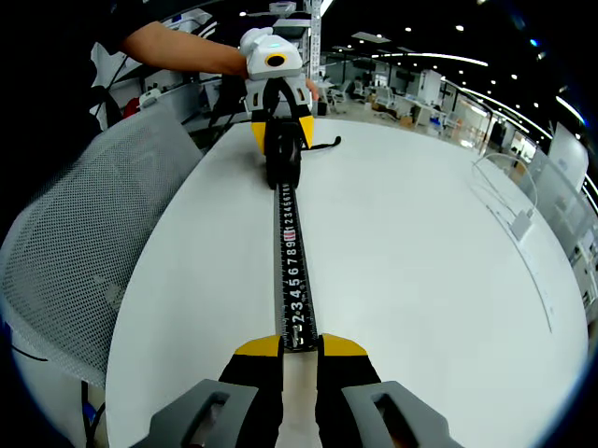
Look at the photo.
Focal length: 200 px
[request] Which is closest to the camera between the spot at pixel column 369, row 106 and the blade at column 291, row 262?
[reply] the blade at column 291, row 262
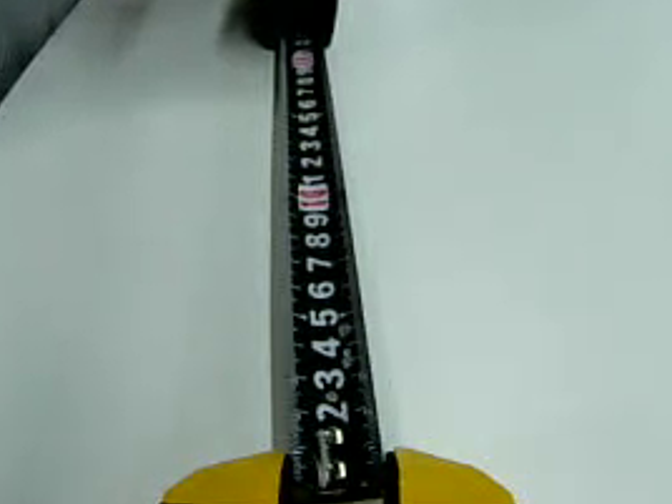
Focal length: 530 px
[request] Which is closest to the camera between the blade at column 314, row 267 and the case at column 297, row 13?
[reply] the blade
